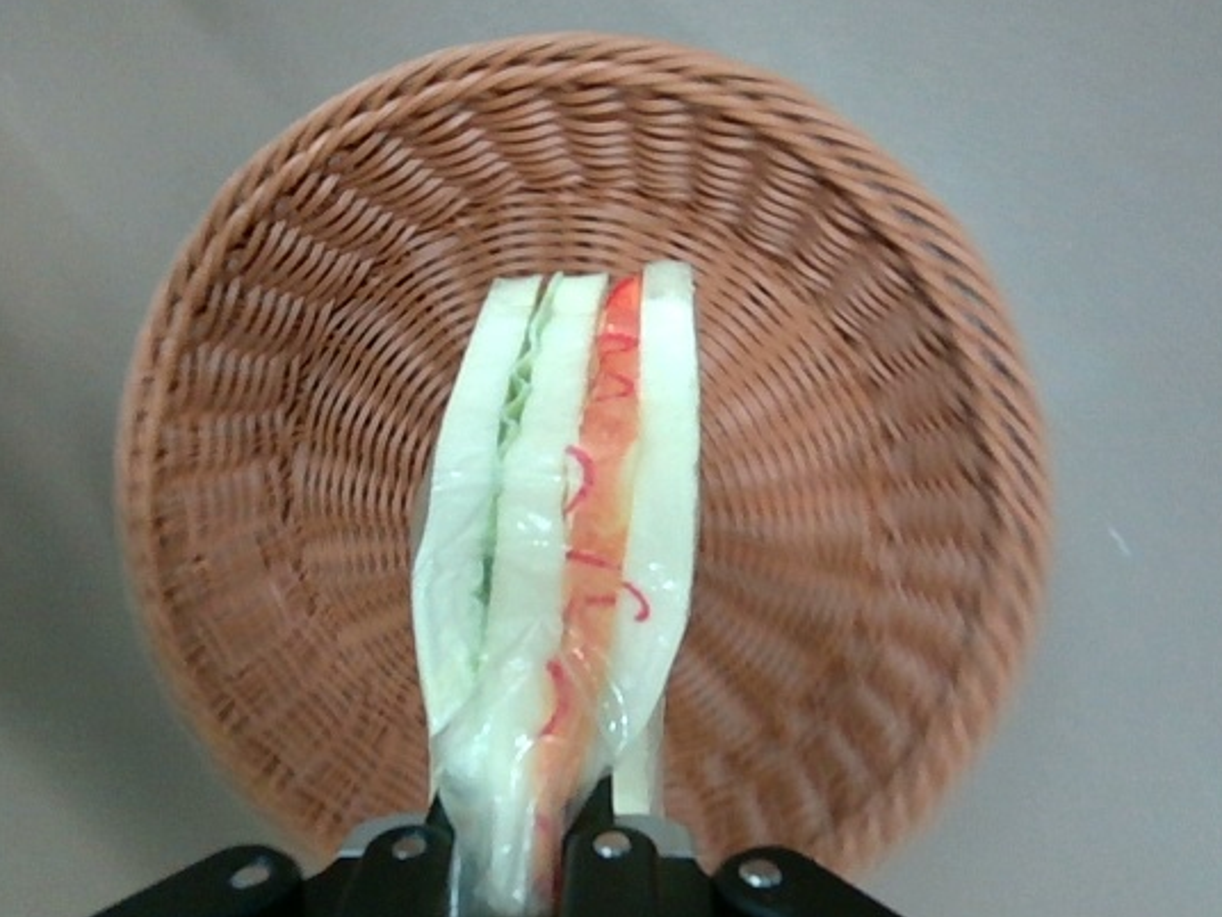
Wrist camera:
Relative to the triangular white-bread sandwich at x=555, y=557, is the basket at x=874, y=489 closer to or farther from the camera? farther
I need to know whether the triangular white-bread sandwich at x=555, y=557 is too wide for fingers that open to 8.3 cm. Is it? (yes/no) no
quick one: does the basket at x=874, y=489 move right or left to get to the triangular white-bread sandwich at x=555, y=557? left
